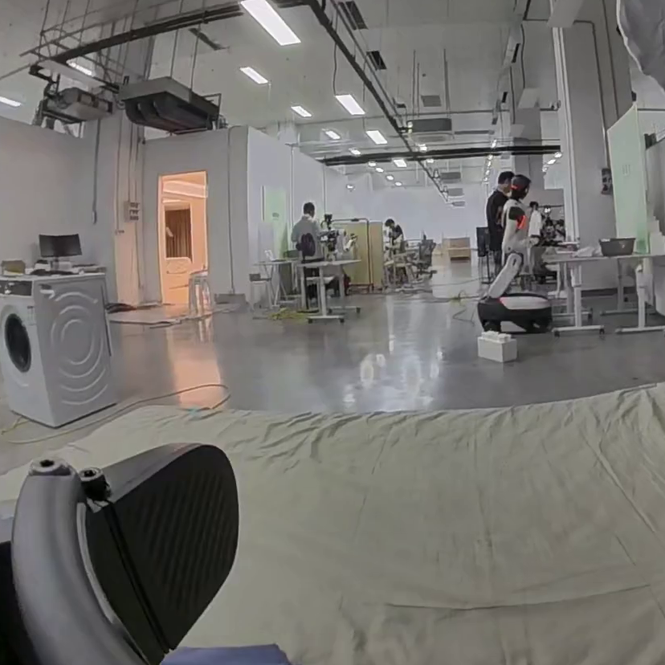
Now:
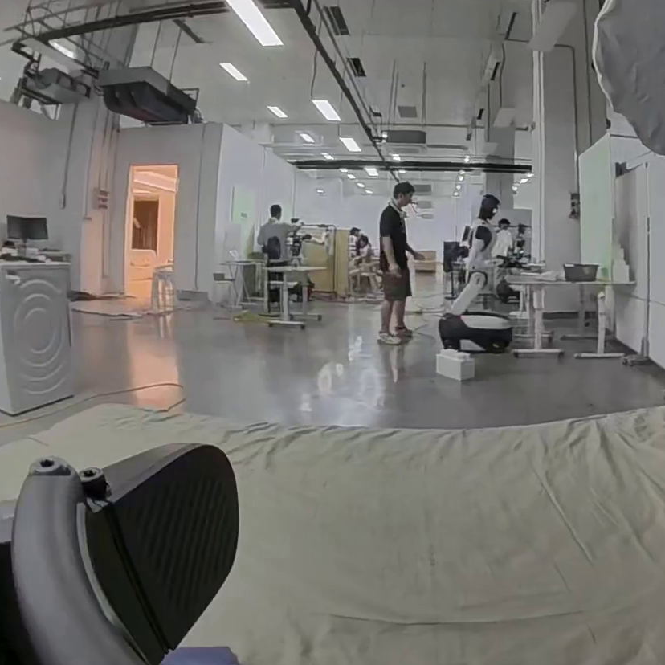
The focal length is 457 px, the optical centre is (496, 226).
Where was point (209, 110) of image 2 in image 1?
[232, 114]
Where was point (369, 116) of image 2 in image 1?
[393, 107]
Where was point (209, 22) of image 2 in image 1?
[225, 27]
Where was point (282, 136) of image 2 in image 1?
[308, 135]
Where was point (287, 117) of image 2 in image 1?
[312, 116]
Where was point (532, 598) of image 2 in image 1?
[596, 574]
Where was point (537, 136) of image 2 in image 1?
[563, 115]
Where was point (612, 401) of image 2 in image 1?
[657, 373]
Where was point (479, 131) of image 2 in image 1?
[505, 114]
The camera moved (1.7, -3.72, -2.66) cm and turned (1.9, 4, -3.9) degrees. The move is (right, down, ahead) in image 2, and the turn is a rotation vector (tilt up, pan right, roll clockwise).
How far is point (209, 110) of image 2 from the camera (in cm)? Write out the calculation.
Match in image 1: (232, 114)
Lens distortion: too large to triangulate
Estimated depth ≈ 702.9 cm
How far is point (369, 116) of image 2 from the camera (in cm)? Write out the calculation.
Match in image 1: (393, 107)
Lens distortion: small
Corrected for the turn = (393, 107) rotated by (-1.9, -4, 3.9) degrees = (368, 113)
Disparity in y = 113 − 116 = -3 px, too small to triangulate
Estimated depth ≈ 794.8 cm
